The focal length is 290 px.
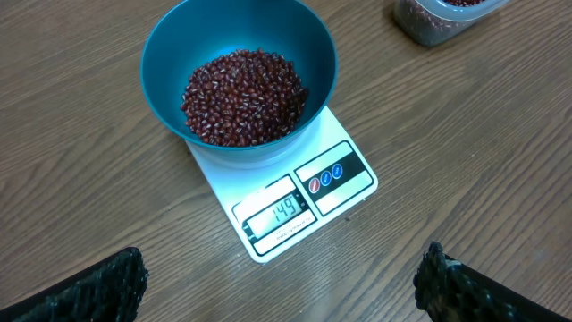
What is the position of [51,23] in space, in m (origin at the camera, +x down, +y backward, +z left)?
(-0.184, -0.381, 0.314)

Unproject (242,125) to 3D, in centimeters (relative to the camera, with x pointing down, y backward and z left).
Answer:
(-3.4, -27.6, 4.3)

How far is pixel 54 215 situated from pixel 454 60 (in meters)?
0.505

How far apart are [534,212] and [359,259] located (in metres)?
0.203

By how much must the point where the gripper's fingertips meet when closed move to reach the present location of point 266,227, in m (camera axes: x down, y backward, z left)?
(0.031, -0.190, 0.019)

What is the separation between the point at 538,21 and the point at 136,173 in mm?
568

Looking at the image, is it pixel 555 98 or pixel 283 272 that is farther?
pixel 555 98

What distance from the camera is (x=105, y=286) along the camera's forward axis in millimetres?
76

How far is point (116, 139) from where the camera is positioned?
328mm

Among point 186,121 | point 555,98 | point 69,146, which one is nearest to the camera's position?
point 186,121

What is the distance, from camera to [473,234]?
0.996 feet

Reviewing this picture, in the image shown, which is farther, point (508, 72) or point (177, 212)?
point (508, 72)

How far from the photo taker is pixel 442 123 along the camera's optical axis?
13.64 inches

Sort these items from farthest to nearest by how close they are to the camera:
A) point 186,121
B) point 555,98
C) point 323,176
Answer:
point 555,98, point 323,176, point 186,121

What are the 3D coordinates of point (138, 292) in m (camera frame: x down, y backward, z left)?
(0.042, -0.093, 0.048)

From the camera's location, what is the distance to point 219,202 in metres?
0.307

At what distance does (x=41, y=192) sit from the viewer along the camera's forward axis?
12.02 inches

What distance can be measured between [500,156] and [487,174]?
0.103 feet

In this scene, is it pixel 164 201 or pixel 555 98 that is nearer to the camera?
pixel 164 201

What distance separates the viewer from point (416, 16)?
1.142ft

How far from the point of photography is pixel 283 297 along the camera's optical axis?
278 millimetres

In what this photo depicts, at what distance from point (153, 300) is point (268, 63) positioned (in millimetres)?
260

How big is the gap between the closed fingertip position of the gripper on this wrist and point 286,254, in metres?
0.205

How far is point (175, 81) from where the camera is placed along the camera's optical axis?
0.286 meters

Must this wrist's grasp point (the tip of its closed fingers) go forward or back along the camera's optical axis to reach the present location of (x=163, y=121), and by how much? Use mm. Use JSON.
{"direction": "forward", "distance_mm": 128}

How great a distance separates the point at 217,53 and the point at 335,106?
0.148 m

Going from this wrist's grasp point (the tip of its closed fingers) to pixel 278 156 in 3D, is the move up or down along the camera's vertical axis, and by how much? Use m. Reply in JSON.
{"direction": "up", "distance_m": 0.039}
